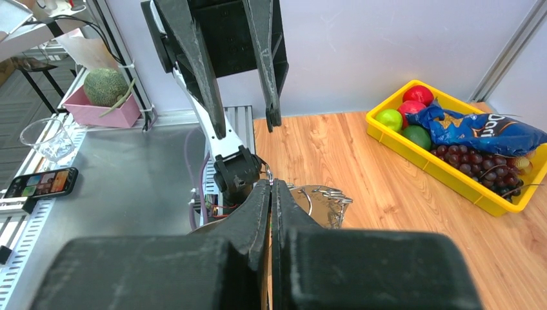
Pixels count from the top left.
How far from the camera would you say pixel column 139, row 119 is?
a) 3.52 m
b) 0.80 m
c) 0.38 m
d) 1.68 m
b) 0.80 m
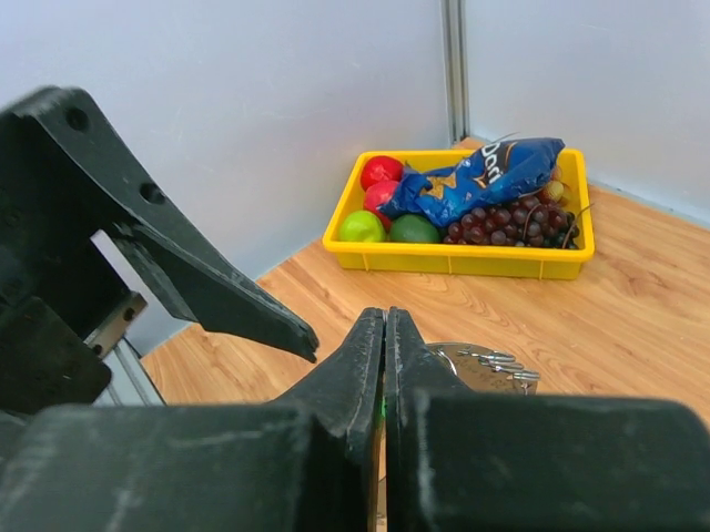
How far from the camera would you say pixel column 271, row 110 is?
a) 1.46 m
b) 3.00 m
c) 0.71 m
c) 0.71 m
